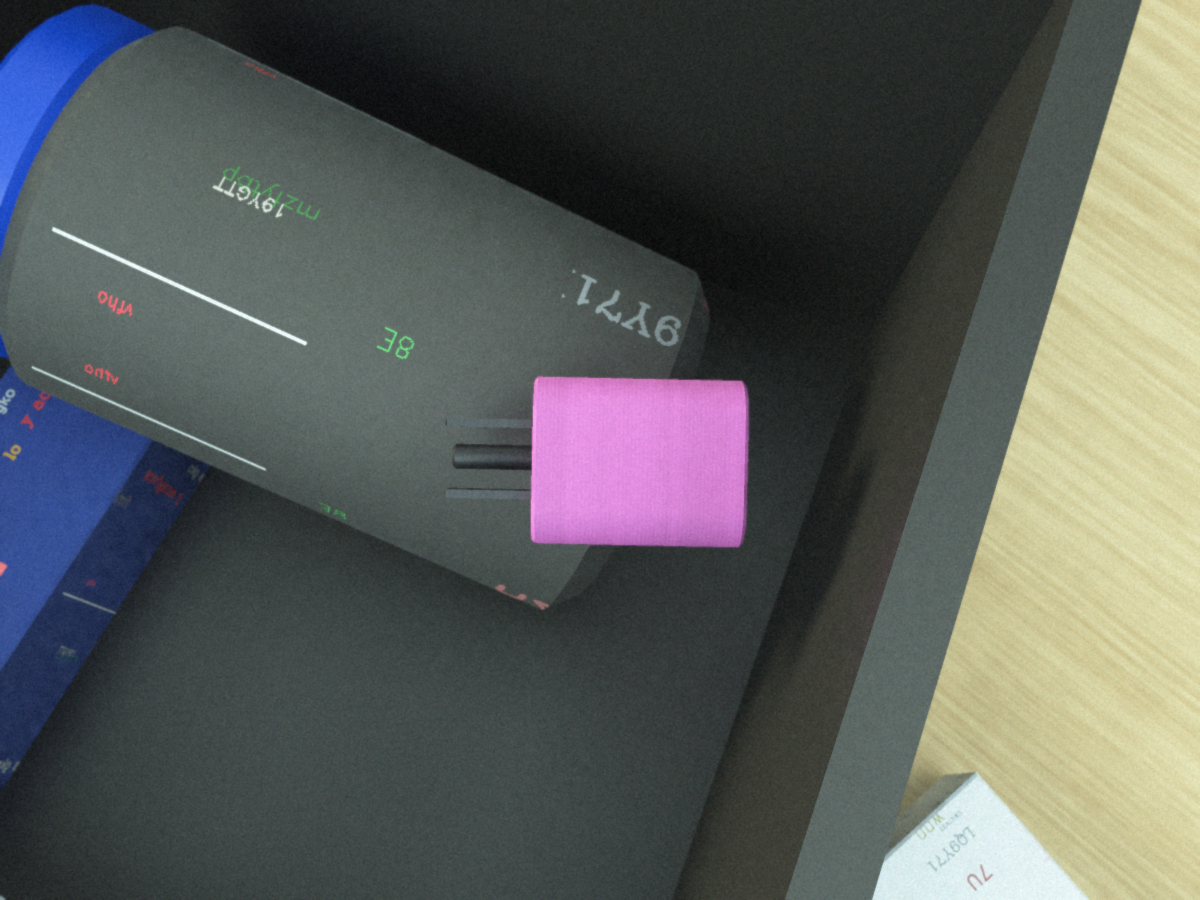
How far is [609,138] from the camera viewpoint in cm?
29.1

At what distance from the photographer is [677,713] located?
1.005 feet

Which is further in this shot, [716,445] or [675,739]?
[675,739]

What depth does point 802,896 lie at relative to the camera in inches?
5.39

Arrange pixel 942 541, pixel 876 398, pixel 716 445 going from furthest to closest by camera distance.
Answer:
pixel 876 398, pixel 716 445, pixel 942 541

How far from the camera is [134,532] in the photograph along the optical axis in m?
0.304

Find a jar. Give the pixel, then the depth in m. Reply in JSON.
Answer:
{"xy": [307, 289], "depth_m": 0.223}

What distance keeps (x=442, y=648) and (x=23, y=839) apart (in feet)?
0.387

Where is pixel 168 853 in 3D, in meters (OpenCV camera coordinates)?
(-0.112, 0.105, 0.297)

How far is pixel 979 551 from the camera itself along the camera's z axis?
322 millimetres

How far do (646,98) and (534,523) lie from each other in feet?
0.397

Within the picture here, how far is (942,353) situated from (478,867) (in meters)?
0.191

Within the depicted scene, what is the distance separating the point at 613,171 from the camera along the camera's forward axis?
0.305 metres

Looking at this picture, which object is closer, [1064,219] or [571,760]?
[1064,219]

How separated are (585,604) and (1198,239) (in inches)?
8.58

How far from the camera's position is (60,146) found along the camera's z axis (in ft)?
0.716

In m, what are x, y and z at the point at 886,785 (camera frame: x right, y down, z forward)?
(0.035, 0.041, 0.141)

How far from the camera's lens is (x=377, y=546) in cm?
32.0
